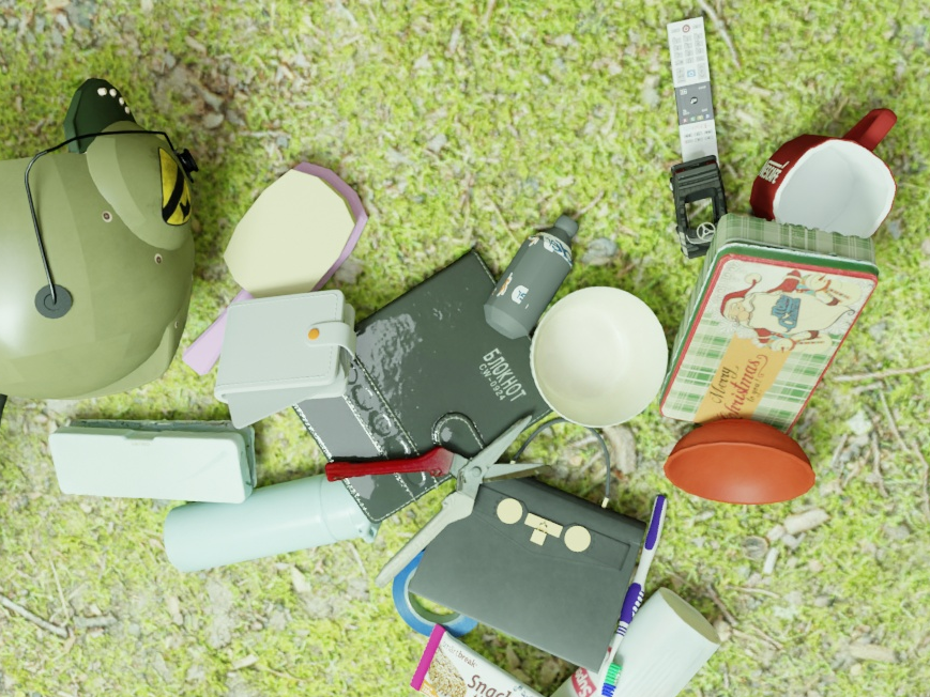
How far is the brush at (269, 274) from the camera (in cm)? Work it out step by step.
Edges: (345, 182), (184, 362)
Actual size parallel to the image plane: about 21.5 cm
Apparent size = sqrt((345 - 184)^2 + (362 - 182)^2) = 241 px
Focal length: about 980 px
Distance from the camera = focal length * actual size / apparent size = 980 * 21.5 / 241 = 87.4 cm
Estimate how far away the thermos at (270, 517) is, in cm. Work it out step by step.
Edges: (163, 539), (358, 505)
Actual size parallel to the image plane: about 18.6 cm
Apparent size = sqrt((358 - 163)^2 + (539 - 505)^2) = 198 px
Distance from the camera = focal length * actual size / apparent size = 980 * 18.6 / 198 = 92.1 cm
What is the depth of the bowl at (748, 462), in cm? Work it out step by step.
Edges: (663, 468), (813, 469)
Actual size parallel to the image plane: about 12.7 cm
Apparent size = sqrt((813 - 663)^2 + (469 - 468)^2) = 150 px
Distance from the camera = focal length * actual size / apparent size = 980 * 12.7 / 150 = 83.0 cm
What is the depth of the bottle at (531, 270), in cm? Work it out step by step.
Edges: (570, 217), (497, 332)
Actual size parallel to the image plane: about 11.5 cm
Apparent size = sqrt((570 - 497)^2 + (332 - 217)^2) = 136 px
Distance from the camera = focal length * actual size / apparent size = 980 * 11.5 / 136 = 82.9 cm
